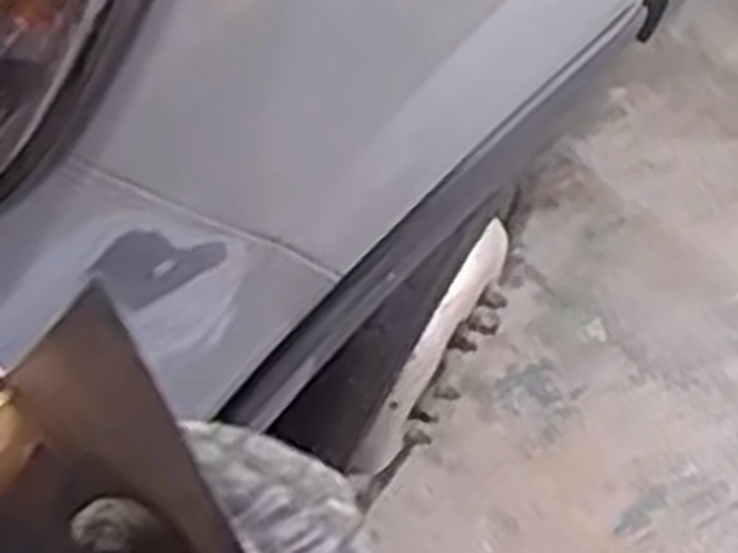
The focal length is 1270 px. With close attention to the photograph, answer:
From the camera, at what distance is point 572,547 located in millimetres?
1639

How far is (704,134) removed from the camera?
1.95m

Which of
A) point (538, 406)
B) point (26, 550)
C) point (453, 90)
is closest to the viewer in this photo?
point (26, 550)

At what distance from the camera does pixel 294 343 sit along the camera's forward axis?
2.663ft

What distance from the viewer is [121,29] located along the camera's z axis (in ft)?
1.64

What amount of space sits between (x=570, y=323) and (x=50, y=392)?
145.0cm

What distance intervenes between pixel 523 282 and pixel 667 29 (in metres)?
0.57

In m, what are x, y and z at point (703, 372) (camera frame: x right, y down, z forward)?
(0.455, 0.133, 1.784)

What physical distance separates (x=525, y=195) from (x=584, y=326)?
15.17 inches

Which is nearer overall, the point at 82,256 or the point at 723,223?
the point at 82,256

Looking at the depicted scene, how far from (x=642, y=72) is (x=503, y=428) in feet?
2.20

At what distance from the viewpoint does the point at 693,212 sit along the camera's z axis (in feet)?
6.17

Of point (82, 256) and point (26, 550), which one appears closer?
point (26, 550)

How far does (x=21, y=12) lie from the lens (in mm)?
560

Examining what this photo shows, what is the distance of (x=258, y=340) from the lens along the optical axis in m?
0.78

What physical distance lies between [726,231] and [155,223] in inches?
56.04

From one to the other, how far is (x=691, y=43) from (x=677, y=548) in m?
0.84

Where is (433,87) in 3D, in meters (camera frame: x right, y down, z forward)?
(0.036, -0.108, 0.749)

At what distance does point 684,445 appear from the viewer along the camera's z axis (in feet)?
5.70

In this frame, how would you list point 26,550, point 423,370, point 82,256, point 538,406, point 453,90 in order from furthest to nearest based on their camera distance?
point 538,406, point 423,370, point 453,90, point 82,256, point 26,550

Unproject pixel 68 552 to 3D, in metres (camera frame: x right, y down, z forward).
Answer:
(-0.087, 0.080, 0.358)

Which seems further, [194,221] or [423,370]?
[423,370]

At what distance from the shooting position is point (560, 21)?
822 mm
